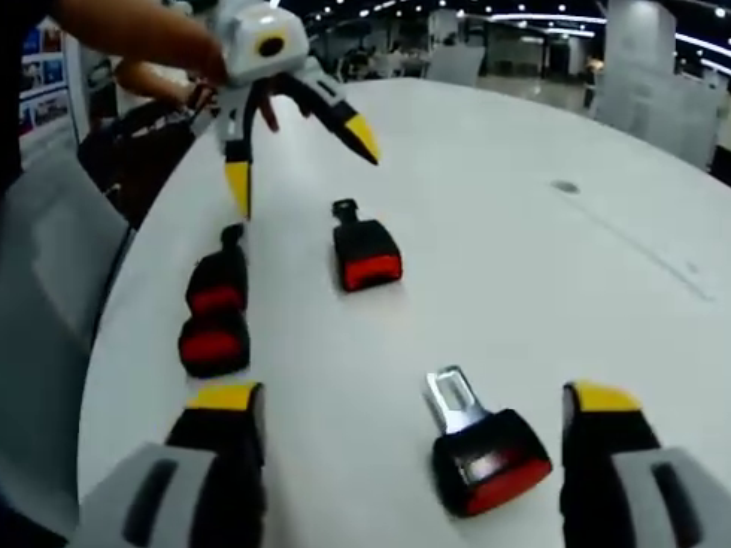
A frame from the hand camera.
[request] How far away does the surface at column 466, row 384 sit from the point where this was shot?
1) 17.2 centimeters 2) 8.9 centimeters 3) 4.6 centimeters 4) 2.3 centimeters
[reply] 1
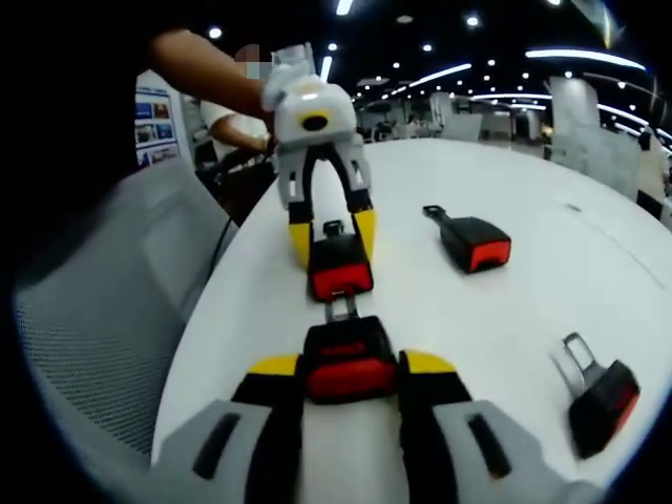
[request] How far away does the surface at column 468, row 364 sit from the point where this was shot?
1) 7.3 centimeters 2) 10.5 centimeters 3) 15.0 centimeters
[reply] 2
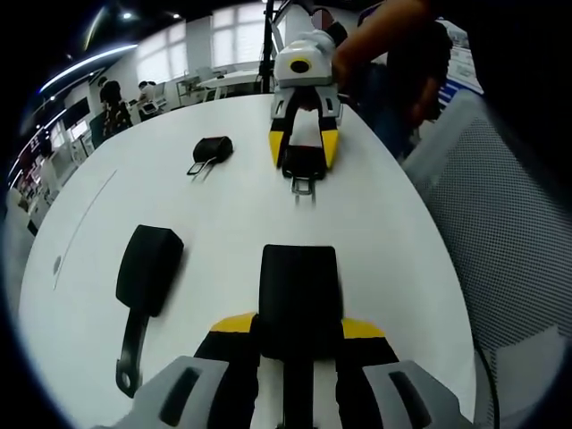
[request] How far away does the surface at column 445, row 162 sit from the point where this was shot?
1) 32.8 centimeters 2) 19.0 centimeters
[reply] 2
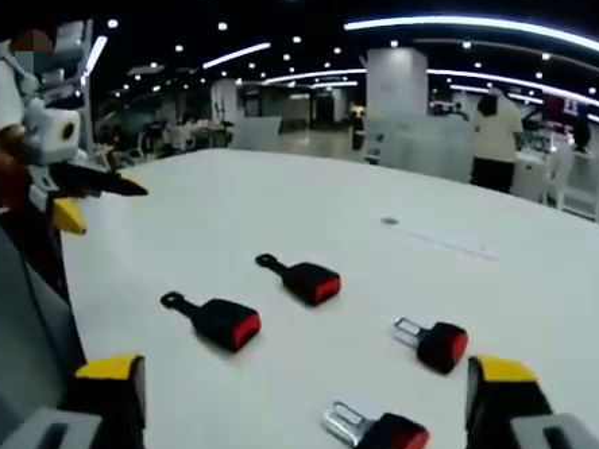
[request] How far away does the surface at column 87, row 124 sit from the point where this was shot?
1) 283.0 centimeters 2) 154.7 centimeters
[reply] 2
